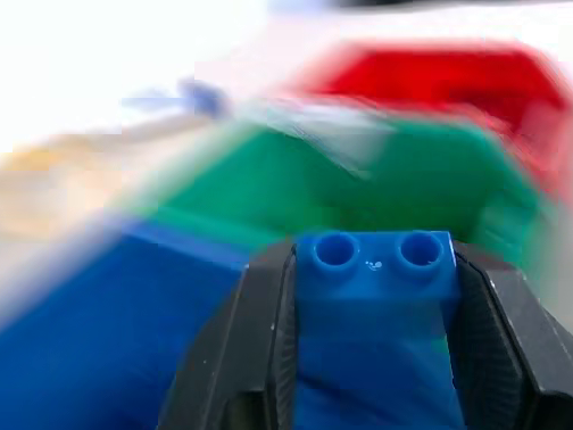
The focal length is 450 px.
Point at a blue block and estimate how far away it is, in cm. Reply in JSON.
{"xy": [376, 287], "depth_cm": 8.6}
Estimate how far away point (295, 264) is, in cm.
8.8
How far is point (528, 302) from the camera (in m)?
0.070
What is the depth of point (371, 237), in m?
0.092
